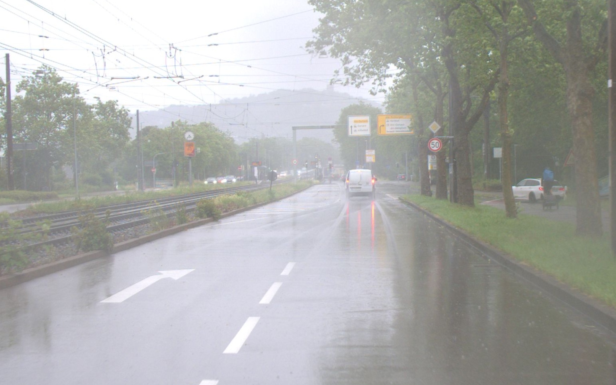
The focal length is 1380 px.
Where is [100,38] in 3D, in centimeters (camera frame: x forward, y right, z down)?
(1896, -285, -210)

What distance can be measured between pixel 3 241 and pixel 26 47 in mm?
2633

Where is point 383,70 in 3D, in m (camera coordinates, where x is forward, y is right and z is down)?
(72.38, 3.97, -6.39)

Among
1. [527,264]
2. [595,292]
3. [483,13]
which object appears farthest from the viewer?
[483,13]

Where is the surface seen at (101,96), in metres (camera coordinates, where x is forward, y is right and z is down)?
(18.97, -2.84, -1.32)

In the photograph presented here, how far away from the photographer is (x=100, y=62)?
19.0 metres

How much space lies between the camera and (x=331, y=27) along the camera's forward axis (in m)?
74.7

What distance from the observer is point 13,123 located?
1887 cm

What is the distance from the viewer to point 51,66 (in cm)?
1886

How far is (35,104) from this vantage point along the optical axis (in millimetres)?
18807

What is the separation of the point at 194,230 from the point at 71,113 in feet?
52.5

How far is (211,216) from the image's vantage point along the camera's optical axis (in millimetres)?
41383

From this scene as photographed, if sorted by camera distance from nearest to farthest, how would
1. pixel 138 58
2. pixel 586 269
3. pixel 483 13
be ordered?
1. pixel 586 269
2. pixel 138 58
3. pixel 483 13

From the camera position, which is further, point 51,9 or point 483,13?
point 483,13

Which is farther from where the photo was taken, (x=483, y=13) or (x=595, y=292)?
(x=483, y=13)

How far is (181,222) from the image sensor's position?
34.7 meters

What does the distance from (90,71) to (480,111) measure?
33.3 meters

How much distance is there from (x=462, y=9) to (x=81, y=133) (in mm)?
30340

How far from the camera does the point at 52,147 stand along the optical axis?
18.8 m

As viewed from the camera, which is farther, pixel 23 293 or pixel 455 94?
pixel 455 94

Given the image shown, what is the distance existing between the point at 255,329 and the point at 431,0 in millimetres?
33052

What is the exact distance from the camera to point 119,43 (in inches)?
748

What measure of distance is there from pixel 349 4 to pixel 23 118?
4503 cm
